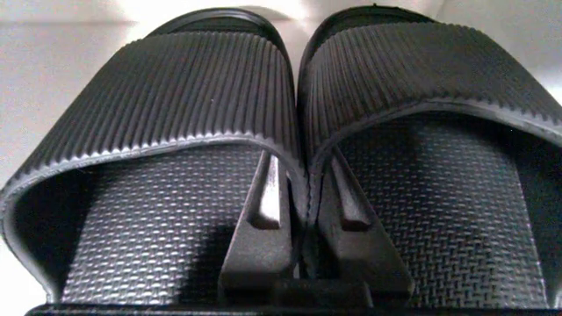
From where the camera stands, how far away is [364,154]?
12.8 centimetres

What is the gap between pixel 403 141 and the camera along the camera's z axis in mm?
128

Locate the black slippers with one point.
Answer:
(194, 114)
